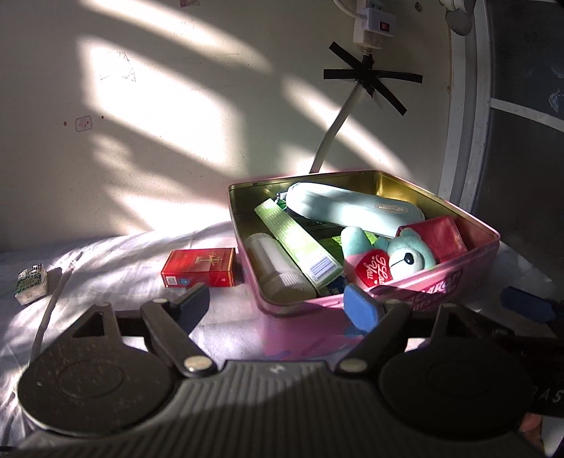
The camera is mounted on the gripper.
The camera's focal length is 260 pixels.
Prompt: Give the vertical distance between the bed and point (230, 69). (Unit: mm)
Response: 264

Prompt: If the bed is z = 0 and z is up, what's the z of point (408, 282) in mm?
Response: 64

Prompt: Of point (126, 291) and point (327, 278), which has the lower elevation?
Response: point (126, 291)

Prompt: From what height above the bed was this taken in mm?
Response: 204

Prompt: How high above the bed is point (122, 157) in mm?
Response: 143

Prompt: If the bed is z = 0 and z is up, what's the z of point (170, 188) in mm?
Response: 72

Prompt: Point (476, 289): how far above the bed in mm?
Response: 0

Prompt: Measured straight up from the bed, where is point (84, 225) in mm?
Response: 29

